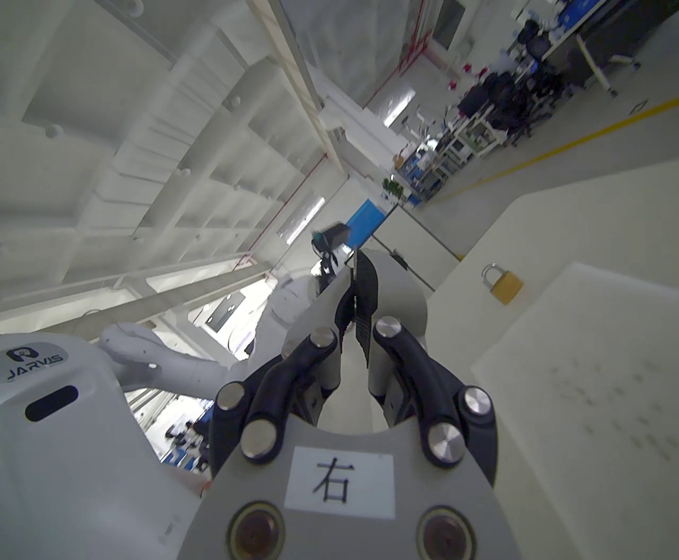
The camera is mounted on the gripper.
Q: In this picture, how far from the camera is the spot at pixel (x=522, y=217)? Report lengths in centimetres. Just the number.
A: 52.4
Q: Tell me the distance from the camera to the spot at pixel (x=546, y=317). Report lengths in centimetres. Just the number.
A: 29.9
Q: Tell me the distance from the viewpoint to the spot at pixel (x=530, y=209). Report lengths in centimetres. Just the number.
A: 52.2
Q: Distance of the spot at pixel (x=606, y=267) from camera < 18 cm?
A: no
Q: Does the spot at pixel (x=531, y=518) or the spot at pixel (x=511, y=444) sit farther from the camera?
A: spot at pixel (x=511, y=444)
Q: Where along the depth axis is the spot at pixel (x=579, y=243), counting from the camera? Report lengths in centimetres. Just the number.
A: 33.7
Q: How distant is the spot at pixel (x=530, y=209) from the spot at pixel (x=522, y=217)? Report lengths in centimetres. Just the number.
A: 2.3
